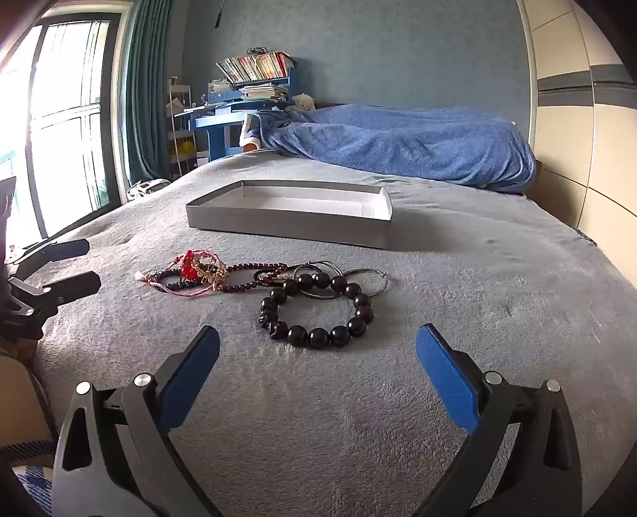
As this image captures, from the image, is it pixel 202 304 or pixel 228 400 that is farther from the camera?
pixel 202 304

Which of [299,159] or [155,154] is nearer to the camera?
[299,159]

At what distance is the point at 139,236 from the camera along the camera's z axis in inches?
12.95

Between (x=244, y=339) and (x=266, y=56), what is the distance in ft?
6.560

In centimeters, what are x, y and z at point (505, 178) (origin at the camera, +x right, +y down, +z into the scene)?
(75.1, -32.6, 71.6)

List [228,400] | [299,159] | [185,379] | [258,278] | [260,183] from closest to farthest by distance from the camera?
[185,379] → [228,400] → [258,278] → [260,183] → [299,159]

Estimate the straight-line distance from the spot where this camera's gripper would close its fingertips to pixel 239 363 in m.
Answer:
0.060

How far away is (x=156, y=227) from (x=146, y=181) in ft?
5.842

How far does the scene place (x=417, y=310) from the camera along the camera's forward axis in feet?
0.635

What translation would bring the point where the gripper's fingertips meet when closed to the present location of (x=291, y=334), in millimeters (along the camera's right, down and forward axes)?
(-18, 13, 31)

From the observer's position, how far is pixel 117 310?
0.564 ft

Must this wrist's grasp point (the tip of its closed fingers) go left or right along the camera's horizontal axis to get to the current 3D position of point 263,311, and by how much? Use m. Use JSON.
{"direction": "left", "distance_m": 0.040}

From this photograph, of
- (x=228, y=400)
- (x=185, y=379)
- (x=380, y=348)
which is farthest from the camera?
(x=380, y=348)

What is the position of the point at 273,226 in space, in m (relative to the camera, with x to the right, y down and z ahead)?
(-0.053, -0.044, 0.307)

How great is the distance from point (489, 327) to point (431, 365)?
0.127 meters

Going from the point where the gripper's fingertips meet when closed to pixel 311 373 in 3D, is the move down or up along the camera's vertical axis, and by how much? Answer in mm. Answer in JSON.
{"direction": "down", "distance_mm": 33}

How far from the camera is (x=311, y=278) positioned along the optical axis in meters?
0.217

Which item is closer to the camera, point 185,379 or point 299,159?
point 185,379

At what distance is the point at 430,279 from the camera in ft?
0.772

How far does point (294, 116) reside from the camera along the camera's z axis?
1238 millimetres

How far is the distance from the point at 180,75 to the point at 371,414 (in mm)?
2772

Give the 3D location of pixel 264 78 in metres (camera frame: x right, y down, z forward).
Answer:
(-0.383, -1.358, 1.430)

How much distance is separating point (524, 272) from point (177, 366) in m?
0.382

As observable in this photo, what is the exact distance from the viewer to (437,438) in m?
0.094

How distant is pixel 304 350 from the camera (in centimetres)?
15.7

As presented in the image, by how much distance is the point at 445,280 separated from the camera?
23.3 centimetres

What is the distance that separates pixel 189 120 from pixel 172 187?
1.345m
